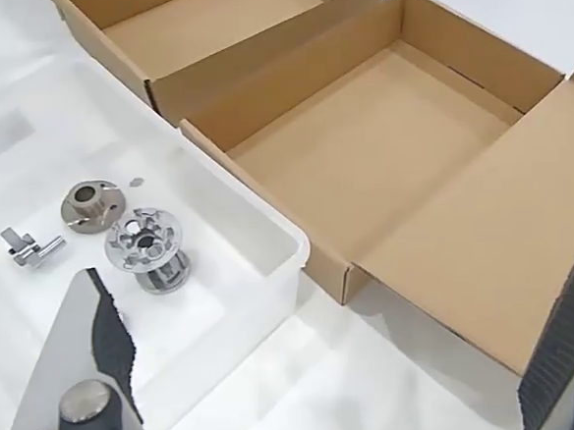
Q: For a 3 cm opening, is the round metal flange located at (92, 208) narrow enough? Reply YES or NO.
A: NO.
